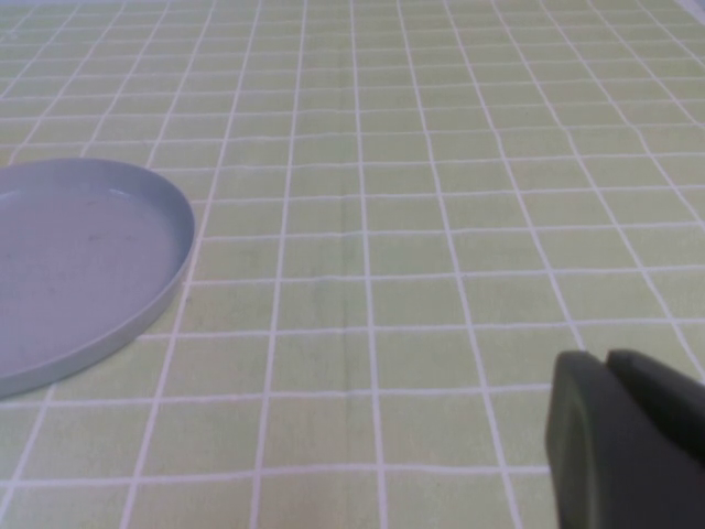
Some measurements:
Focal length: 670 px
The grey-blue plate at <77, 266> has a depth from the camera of 381 mm.
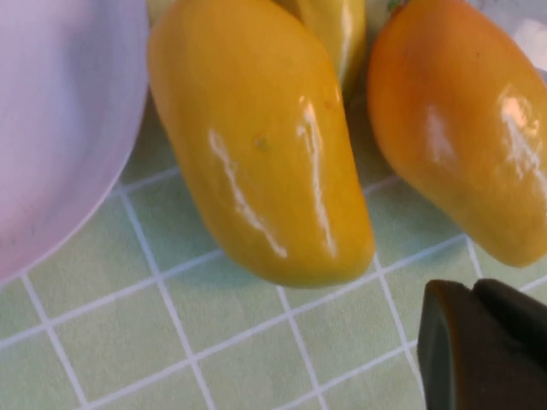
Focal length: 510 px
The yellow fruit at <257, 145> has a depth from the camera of 166 mm.
